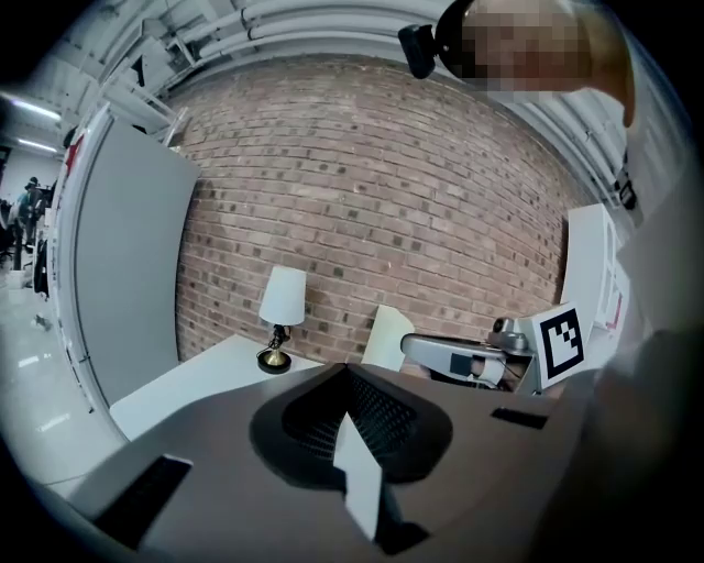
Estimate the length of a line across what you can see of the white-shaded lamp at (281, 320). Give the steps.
Actual size ≈ 13.5 cm
Endpoints: (259, 316), (299, 324)
Size in pixels = sqrt((299 - 259)^2 + (324 - 316)^2) = 41 px
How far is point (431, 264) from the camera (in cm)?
65.3
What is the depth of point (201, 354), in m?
0.477
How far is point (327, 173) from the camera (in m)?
0.633
